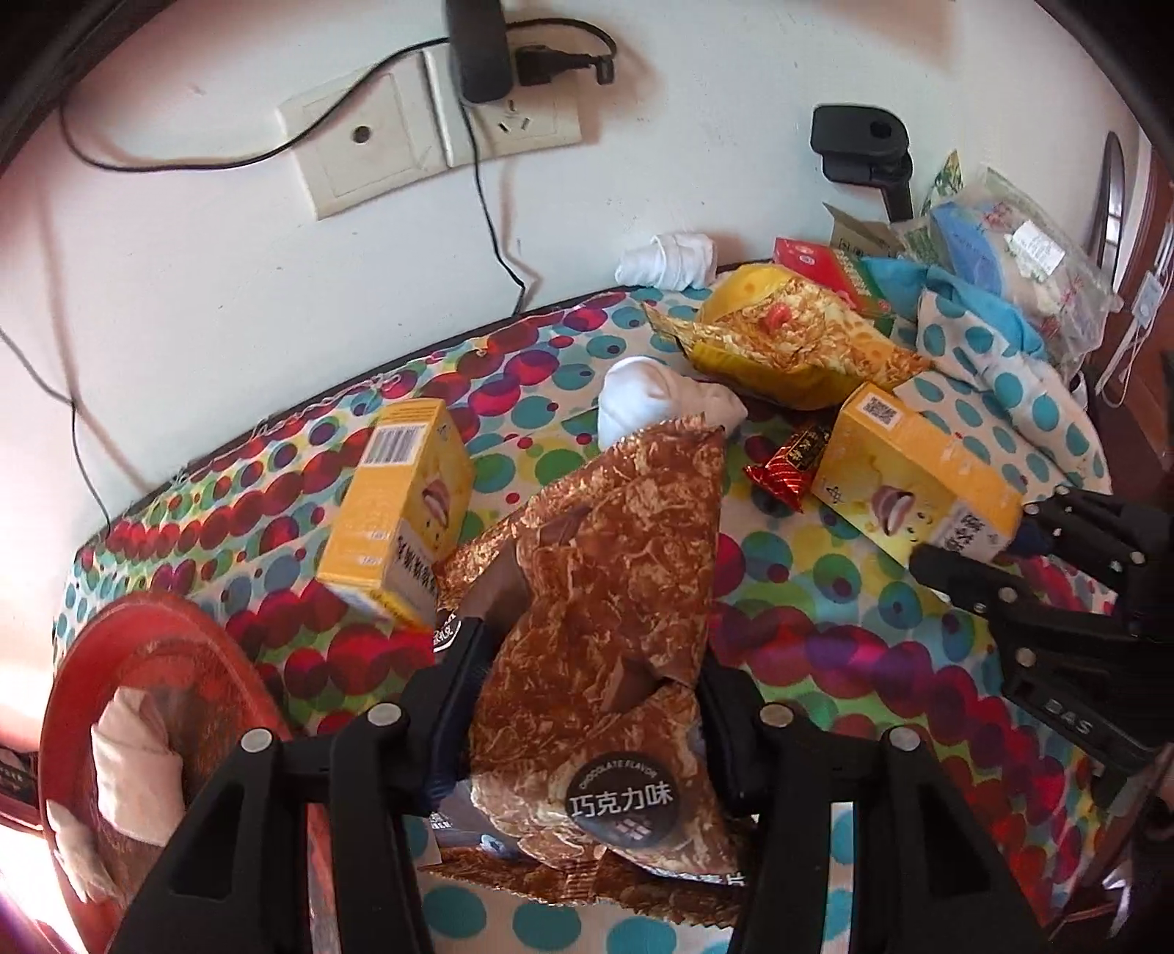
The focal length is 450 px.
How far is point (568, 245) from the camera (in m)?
0.28
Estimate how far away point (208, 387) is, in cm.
23.8
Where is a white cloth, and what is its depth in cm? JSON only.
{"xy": [642, 392], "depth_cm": 17.4}
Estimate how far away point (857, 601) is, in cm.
16.4
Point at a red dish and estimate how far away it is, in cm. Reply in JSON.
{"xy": [221, 693], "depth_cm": 16.3}
